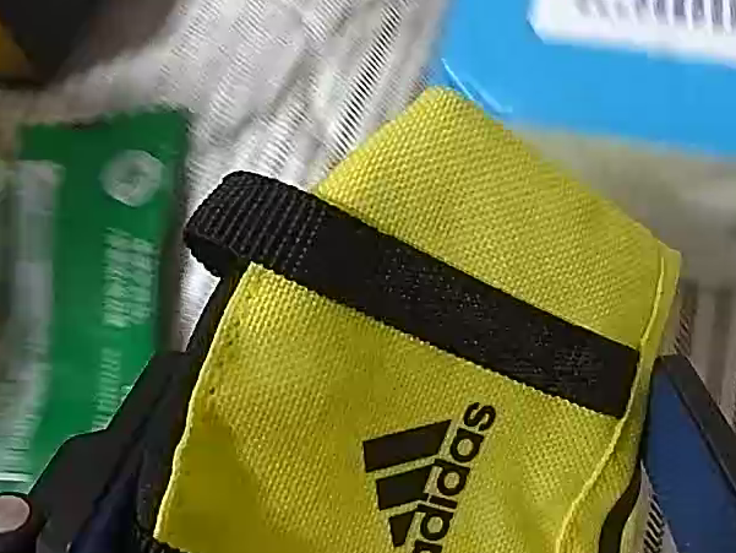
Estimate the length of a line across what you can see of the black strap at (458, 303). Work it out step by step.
Real size ≈ 6.4 cm
Edges: (197, 209), (635, 368)
Apparent size = √((635 − 197)² + (368 − 209)²) = 466 px
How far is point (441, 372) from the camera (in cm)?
9.2
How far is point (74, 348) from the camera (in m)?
0.18
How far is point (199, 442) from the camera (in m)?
0.08
